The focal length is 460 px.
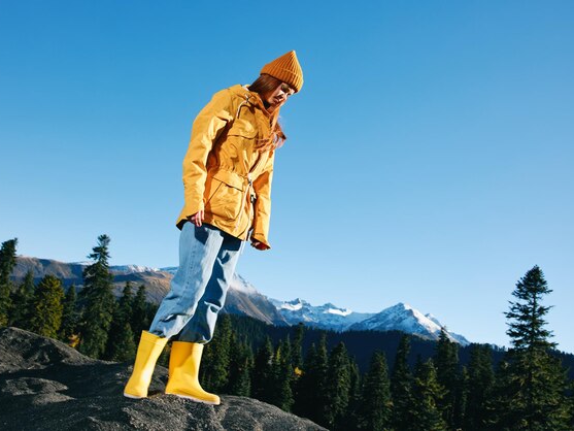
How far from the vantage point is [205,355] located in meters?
61.3

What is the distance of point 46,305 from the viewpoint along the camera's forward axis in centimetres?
5156

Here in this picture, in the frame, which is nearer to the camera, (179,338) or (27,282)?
(179,338)

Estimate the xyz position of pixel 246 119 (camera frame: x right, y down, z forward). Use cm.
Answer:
(-40, -96, 460)

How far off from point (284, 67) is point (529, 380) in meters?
31.8

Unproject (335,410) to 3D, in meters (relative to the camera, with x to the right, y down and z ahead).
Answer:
(5.58, 22.61, 53.63)

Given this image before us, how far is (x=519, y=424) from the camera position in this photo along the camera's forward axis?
2848 cm

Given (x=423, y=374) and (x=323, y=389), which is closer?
(x=423, y=374)

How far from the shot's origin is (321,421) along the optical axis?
53332 millimetres

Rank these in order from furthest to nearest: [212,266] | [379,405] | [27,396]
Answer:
[379,405]
[27,396]
[212,266]

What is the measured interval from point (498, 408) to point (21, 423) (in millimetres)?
32429

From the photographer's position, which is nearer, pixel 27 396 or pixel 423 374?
pixel 27 396

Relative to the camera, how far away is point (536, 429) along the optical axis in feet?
91.2

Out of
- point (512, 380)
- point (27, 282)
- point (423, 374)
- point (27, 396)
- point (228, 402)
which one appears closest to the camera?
point (228, 402)

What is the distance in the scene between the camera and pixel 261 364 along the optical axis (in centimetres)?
6203

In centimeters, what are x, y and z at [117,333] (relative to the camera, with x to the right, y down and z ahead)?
(-2123, 1478, 5727)

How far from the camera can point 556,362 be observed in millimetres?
33950

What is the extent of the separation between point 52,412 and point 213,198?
3278 millimetres

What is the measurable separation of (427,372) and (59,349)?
2836 cm

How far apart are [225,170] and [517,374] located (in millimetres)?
31865

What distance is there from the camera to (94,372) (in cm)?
2465

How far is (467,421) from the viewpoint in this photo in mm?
54319

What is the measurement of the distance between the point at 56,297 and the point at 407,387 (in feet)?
130
